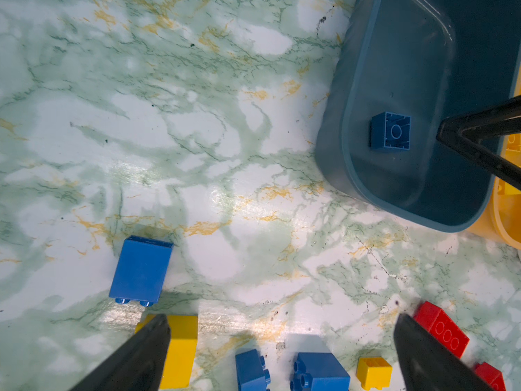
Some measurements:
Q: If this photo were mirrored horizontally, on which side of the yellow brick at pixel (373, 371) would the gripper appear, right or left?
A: Right.
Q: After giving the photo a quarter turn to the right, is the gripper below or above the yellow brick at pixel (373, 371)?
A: Above.
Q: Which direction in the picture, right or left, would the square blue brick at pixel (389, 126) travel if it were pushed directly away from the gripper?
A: Right.
